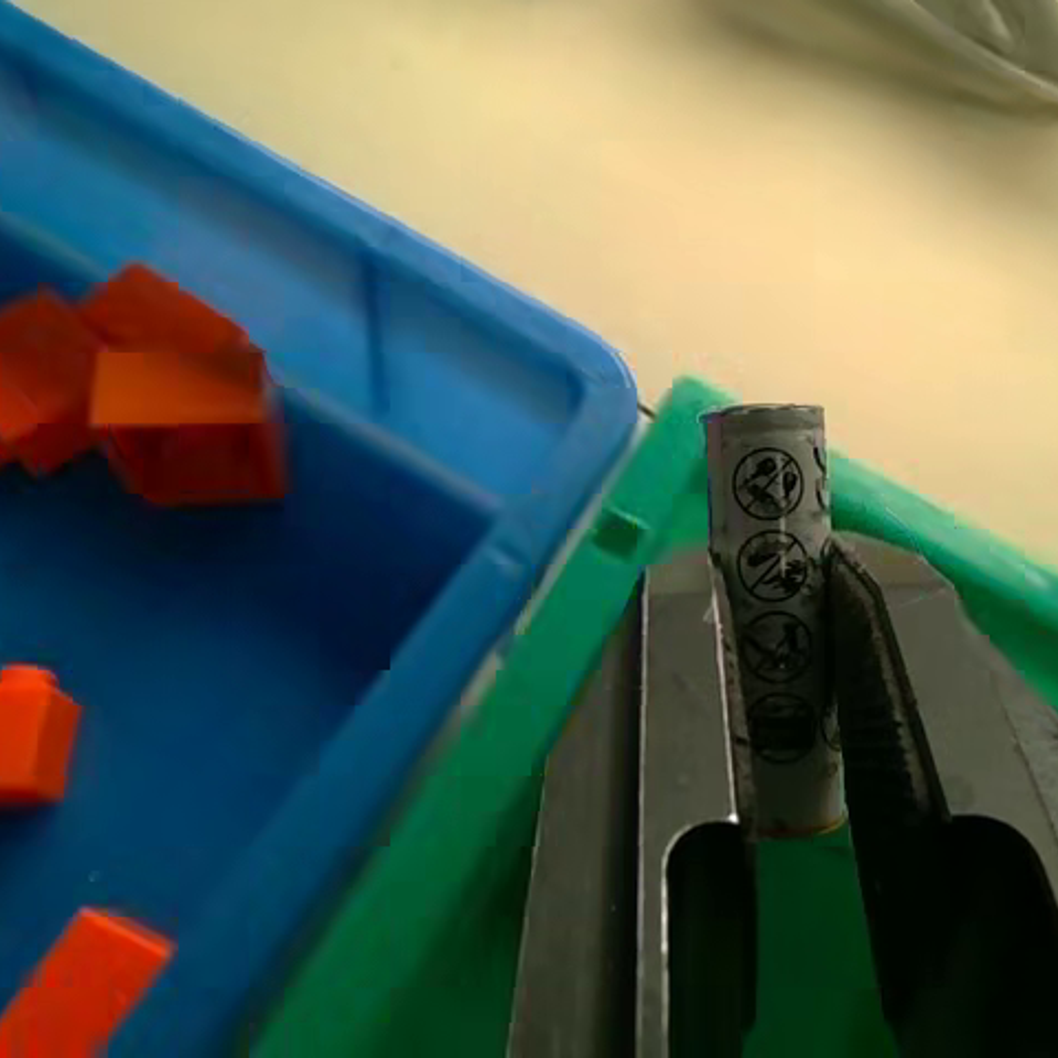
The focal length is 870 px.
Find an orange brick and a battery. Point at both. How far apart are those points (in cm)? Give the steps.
Orange brick: pixel (23, 721), depth ≈ 15.5 cm
Battery: pixel (768, 457), depth ≈ 9.4 cm
Gap in the image plane ≈ 13.3 cm
Depth gap = 15.5 − 9.4 = 6.1 cm
Distance = √(gap in the image plane² + depth gap²) = √(13.3² + 6.1²) = 14.6 cm
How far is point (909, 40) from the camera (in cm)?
32.0
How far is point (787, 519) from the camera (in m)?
0.094
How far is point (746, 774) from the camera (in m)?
0.062
